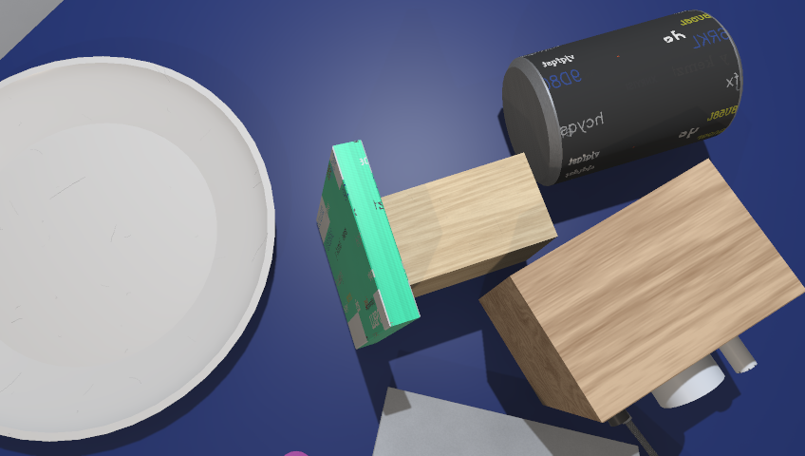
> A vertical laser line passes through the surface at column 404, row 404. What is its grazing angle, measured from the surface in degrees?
52 degrees
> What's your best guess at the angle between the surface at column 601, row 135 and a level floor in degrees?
44 degrees
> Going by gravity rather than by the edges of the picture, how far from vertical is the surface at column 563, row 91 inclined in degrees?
89 degrees
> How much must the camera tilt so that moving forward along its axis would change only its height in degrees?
13 degrees
